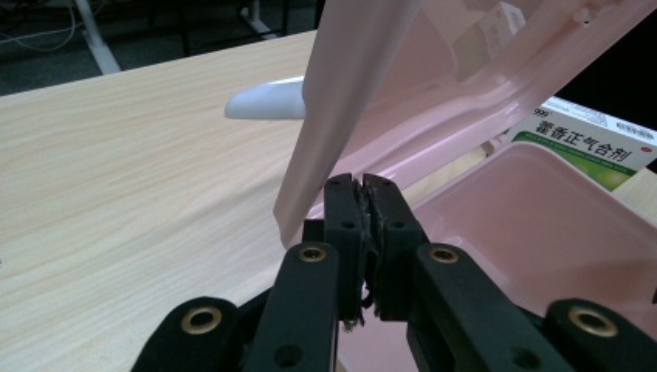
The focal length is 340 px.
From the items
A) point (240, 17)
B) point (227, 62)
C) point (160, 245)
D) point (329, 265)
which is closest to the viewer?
point (329, 265)

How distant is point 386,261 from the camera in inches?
3.20

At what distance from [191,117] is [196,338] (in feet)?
1.252

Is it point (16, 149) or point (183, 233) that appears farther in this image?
point (16, 149)

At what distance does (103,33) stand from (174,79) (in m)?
1.470

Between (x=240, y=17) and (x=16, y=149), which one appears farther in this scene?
(x=240, y=17)

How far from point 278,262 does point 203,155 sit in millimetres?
148

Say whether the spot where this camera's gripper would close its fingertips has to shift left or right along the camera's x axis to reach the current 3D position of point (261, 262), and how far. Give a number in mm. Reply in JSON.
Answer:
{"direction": "left", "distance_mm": 68}

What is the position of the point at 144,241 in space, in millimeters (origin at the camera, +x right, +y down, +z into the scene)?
(-158, 47, 288)

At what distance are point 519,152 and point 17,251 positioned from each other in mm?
399

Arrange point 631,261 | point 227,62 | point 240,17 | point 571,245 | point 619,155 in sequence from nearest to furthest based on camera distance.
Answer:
point 631,261, point 571,245, point 619,155, point 227,62, point 240,17

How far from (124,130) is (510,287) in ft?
1.388

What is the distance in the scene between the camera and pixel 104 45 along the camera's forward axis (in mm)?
1413

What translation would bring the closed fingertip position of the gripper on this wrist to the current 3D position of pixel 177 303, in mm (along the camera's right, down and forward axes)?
(-127, 83, 147)

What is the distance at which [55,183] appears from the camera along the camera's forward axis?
310mm

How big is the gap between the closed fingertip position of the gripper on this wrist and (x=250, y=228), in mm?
216

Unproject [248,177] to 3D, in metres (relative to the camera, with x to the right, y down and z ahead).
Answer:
(-0.083, -0.009, 0.350)

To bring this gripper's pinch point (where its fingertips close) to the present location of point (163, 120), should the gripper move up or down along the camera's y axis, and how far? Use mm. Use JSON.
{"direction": "up", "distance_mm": 83}

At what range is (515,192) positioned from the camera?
0.273 metres

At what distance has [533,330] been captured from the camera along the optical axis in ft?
0.171

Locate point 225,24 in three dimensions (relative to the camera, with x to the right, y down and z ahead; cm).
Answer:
(-54.1, -85.2, 175.9)

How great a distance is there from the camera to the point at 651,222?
0.710 ft

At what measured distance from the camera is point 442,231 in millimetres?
337

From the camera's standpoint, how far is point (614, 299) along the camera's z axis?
0.245 metres

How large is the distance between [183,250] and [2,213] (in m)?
0.156

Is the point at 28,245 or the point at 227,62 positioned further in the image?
the point at 227,62

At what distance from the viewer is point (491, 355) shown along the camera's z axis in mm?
48
